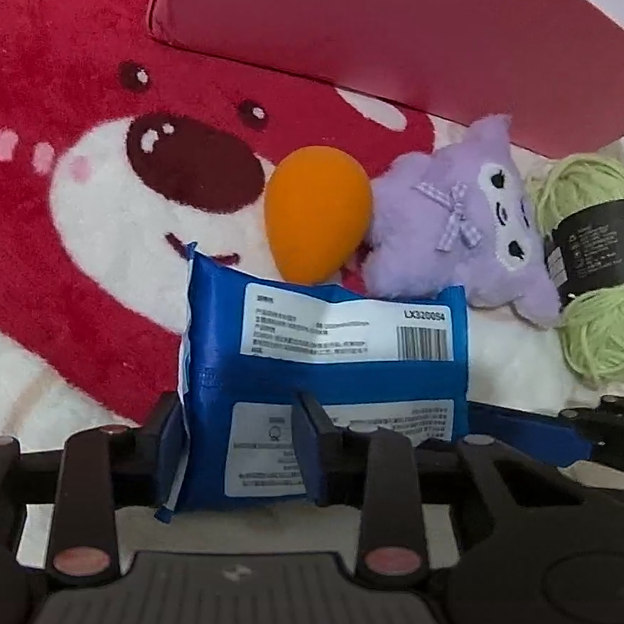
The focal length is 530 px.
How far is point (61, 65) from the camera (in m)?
0.19
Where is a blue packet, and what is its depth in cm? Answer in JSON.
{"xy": [379, 362], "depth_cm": 17.3}
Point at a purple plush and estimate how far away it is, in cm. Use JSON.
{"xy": [450, 218], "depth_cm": 19.6}
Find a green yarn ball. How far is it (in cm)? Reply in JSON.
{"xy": [612, 330], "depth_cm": 20.2}
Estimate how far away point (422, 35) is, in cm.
19.4
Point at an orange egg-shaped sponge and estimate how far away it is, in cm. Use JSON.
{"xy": [317, 199], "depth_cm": 17.4}
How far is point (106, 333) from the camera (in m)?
0.16
